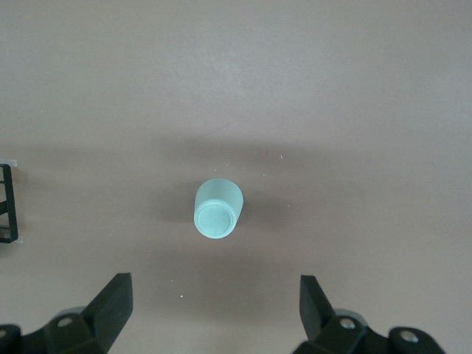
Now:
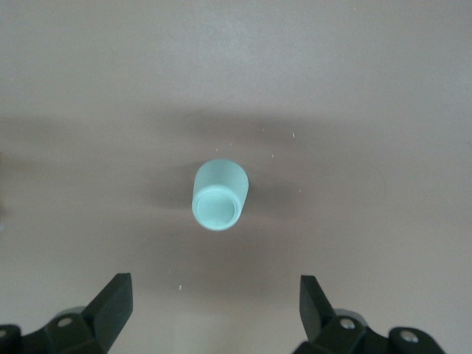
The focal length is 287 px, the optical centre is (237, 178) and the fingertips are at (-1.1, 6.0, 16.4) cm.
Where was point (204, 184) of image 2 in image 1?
[204, 199]
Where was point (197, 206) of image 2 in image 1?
[198, 217]
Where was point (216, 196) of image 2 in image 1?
[214, 208]
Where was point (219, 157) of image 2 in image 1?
[217, 176]
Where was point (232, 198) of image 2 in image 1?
[229, 211]
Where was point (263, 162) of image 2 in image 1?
[256, 180]
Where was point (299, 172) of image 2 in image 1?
[288, 189]
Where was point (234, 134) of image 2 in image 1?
[231, 156]
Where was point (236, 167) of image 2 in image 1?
[232, 184]
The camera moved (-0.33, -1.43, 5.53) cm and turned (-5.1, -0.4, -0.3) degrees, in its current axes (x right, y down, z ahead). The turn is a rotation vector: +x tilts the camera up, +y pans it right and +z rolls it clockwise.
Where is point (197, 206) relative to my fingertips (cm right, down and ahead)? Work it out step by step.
In image 1: (198, 217)
Lens distortion: small
Without the rotation = (198, 217) rotated by (5.1, 0.4, 0.3) degrees = (200, 191)
Disparity in y = 191 - 206 = -15 px
Pixels from centre = 191 - 178 = 13 px
Depth = (focal length · move down - pixels from centre · move ahead) / disparity = (287 · (-1.43) - 13 · 5.53) / (-15) = (-410.41 - 71.89) / (-15) = -482.3 / (-15) = 32.2 cm
Right of the camera = (x - centre x) · depth / focal length = (197 - 237) · 32.2 / 287 = -4.5 cm
Down from the camera = (y - centre y) · depth / focal length = (206 - 178) · 32.2 / 287 = 3.1 cm
From the fingertips = (right, down, depth) - fingertips = (-4.5, 3.1, 32.2) - (-1.1, 6.0, 16.4) = (-3.4, -2.9, 15.8) cm
Between the fingers? no
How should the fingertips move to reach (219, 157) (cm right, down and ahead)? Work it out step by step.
In image 1: (217, 176)
Lens distortion: small
Without the rotation = (217, 176) rotated by (5.1, 0.4, 0.3) degrees = (219, 150)
Disparity in y = 150 - 157 = -7 px, too small to triangulate
Estimated depth ≈ 39.1 cm
Right of the camera = (x - centre x) · depth / focal length = (219 - 237) · 39.1 / 287 = -2.5 cm
Down from the camera = (y - centre y) · depth / focal length = (157 - 178) · 39.1 / 287 = -2.9 cm
From the fingertips = (right, down, depth) - fingertips = (-2.5, -2.9, 39.1) - (-1.1, 6.0, 16.4) = (-1.4, -8.9, 22.7) cm
Between the fingers? no
